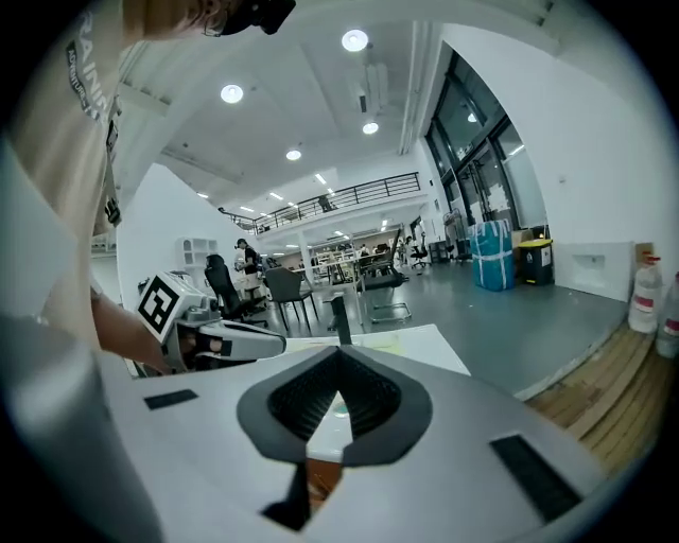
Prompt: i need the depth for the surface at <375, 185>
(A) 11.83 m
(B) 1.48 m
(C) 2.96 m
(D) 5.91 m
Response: (D) 5.91 m

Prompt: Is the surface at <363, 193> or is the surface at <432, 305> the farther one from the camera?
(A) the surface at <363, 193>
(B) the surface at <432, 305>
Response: (A) the surface at <363, 193>

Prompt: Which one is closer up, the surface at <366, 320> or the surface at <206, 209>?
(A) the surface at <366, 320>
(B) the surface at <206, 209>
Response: (A) the surface at <366, 320>

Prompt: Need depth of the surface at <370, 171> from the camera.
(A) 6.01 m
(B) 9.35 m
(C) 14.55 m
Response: (A) 6.01 m

